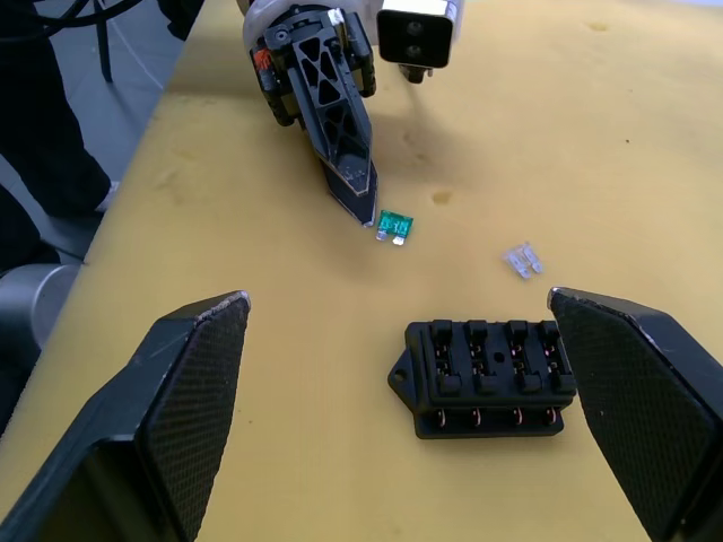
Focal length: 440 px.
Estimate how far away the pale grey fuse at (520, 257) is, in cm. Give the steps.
Real span ≈ 1.9 cm
Edge pixels: (515, 247), (530, 277)
Span in pixels = √((530 − 515)² + (277 − 247)²) = 34 px
Depth = focal length × real span / span in pixels = 440 × 1.9 / 34 = 24.6 cm
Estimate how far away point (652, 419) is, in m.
0.069
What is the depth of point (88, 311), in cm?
20.4
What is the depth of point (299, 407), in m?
0.187
